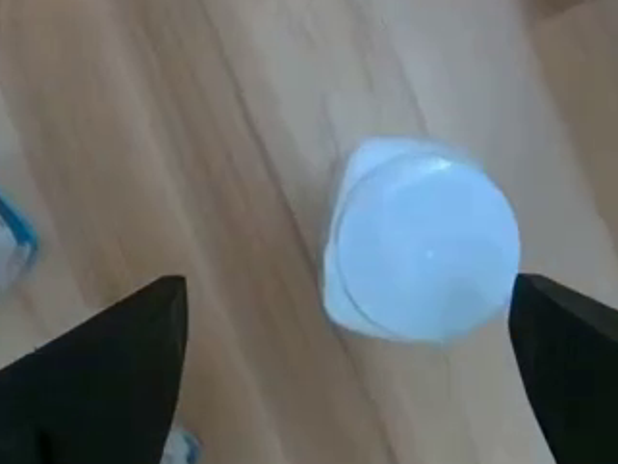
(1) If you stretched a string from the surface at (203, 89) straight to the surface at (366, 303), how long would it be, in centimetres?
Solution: 11.5
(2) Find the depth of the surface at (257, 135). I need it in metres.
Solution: 0.213
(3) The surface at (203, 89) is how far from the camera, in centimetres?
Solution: 21.3
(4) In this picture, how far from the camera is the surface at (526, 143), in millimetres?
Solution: 214
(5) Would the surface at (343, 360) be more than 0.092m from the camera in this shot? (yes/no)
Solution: Yes
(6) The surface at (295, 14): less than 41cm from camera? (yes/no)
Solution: Yes
